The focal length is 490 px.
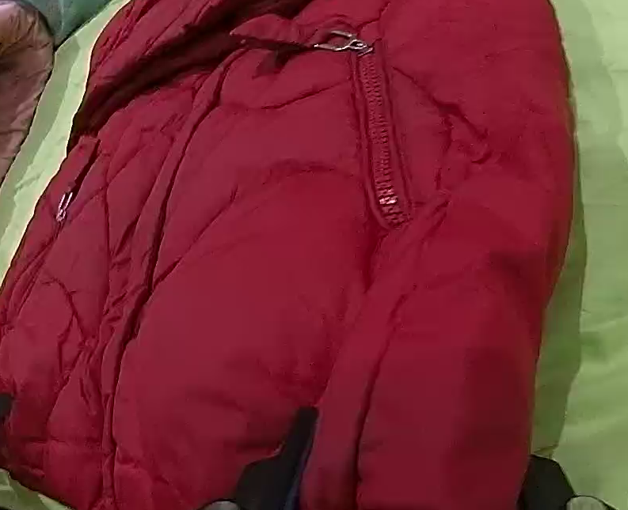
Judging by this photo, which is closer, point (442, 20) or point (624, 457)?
point (624, 457)

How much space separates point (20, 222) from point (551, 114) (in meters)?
0.604

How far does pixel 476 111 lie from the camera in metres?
0.158

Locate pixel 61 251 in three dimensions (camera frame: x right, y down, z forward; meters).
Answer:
(-0.183, -0.006, 0.319)

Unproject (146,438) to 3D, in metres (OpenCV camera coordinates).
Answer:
(-0.066, 0.068, 0.171)

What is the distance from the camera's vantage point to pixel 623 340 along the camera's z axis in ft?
0.374

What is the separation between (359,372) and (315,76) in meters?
0.188

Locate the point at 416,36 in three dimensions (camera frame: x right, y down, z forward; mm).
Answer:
(45, -106, 215)

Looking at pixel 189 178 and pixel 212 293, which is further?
pixel 189 178

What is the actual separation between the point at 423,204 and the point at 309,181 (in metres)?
0.056

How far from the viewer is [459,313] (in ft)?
0.304

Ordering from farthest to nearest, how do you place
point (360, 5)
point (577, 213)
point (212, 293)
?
1. point (360, 5)
2. point (212, 293)
3. point (577, 213)

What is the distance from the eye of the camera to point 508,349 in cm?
8.8

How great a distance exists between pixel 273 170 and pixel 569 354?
145 millimetres

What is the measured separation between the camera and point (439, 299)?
97mm

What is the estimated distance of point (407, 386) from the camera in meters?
0.088

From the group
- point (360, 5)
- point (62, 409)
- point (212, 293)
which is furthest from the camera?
point (360, 5)

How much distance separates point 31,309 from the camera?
0.298m

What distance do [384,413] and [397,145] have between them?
0.376 ft

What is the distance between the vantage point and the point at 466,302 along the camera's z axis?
9.4 cm

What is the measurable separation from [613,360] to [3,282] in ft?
1.390

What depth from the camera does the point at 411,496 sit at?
7.7 centimetres

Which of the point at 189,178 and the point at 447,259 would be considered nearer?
the point at 447,259
